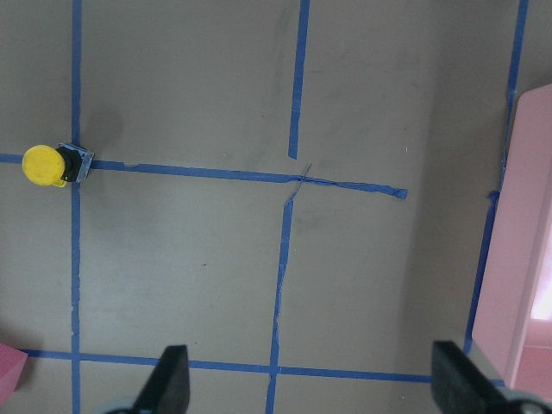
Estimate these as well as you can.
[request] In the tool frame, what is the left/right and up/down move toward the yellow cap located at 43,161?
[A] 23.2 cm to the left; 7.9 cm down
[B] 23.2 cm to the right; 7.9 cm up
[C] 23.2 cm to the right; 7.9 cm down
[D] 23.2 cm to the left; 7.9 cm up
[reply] D
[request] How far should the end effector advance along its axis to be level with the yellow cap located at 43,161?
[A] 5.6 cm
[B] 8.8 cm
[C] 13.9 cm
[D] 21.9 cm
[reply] D
